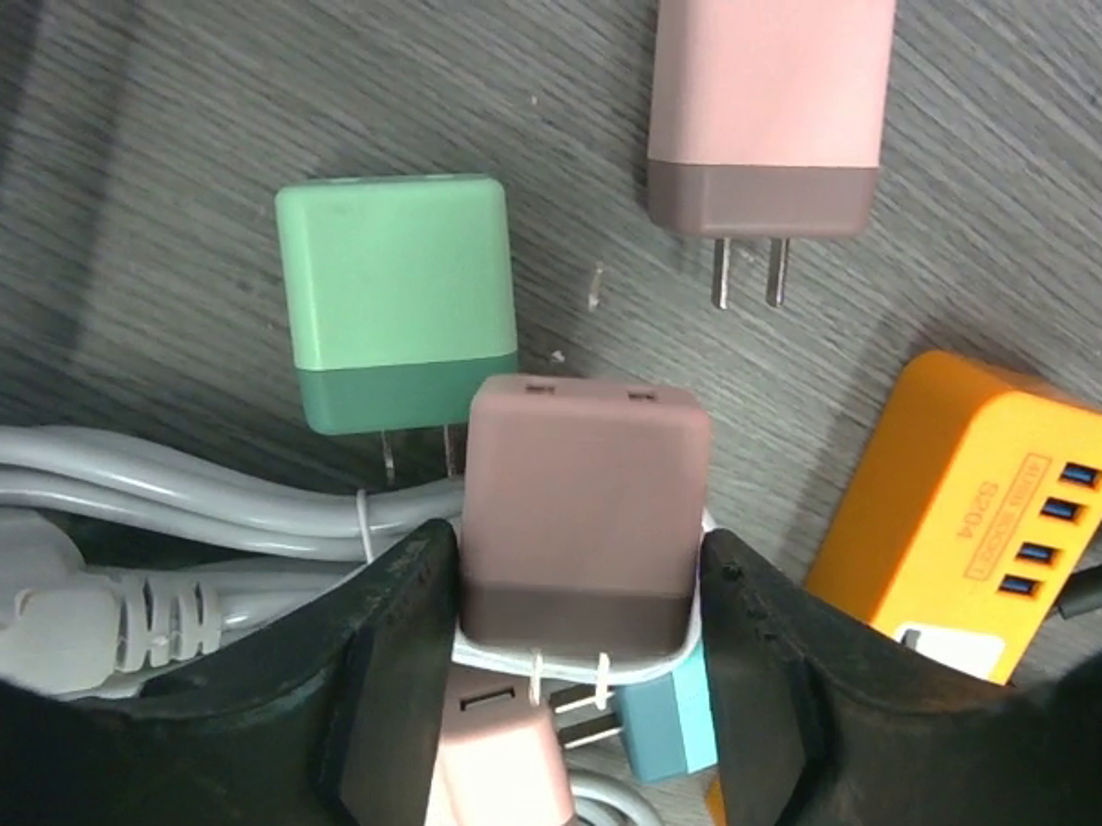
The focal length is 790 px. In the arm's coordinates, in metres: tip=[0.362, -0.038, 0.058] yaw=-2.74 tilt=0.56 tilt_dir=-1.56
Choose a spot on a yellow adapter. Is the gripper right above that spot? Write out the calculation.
Yellow adapter: at (995, 465)
Spot straight below the gripper: (574, 538)
Gap right in the picture ≈ 0.099 m
Gap up in the picture ≈ 0.003 m
Picture right, in the arm's axes = (cos(yaw), sin(yaw)) = (cos(-2.74), sin(-2.74)) = (-0.920, -0.391)
Picture up, in the arm's axes = (-sin(yaw), cos(yaw)) = (0.391, -0.920)
Move = gap right × picture right + gap up × picture up = 0.099 × (-0.920, -0.391) + 0.003 × (0.391, -0.920) = (-0.090, -0.041) m
Goal = tip + move = (0.362, -0.038) + (-0.090, -0.041) = (0.272, -0.079) m
Distance to move = √((-0.090)² + (-0.041)²) = 0.099 m
Lined up (within 0.02 m)? 0.099 ≥ 0.02, so no
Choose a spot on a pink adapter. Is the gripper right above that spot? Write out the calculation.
Pink adapter: at (768, 64)
Spot straight below the gripper: (574, 538)
Gap right in the picture ≈ 0.036 m
Gap up in the picture ≈ 0.082 m
Picture right, in the arm's axes = (cos(yaw), sin(yaw)) = (cos(-2.74), sin(-2.74)) = (-0.920, -0.391)
Picture up, in the arm's axes = (-sin(yaw), cos(yaw)) = (0.391, -0.920)
Move = gap right × picture right + gap up × picture up = 0.036 × (-0.920, -0.391) + 0.082 × (0.391, -0.920) = (-0.001, -0.090) m
Goal = tip + move = (0.362, -0.038) + (-0.001, -0.090) = (0.361, -0.128) m
Distance to move = √((-0.001)² + (-0.090)²) = 0.090 m
Lined up (within 0.02 m)? 0.090 ≥ 0.02, so no
